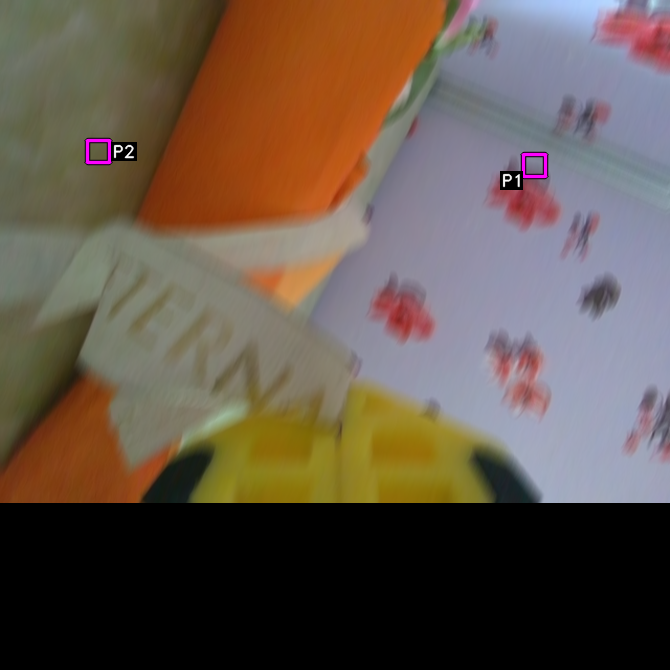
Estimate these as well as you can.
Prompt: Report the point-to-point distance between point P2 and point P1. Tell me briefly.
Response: Estimated: 66.5 cm.

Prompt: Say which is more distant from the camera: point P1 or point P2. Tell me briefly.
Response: Point P1, it's more distant.

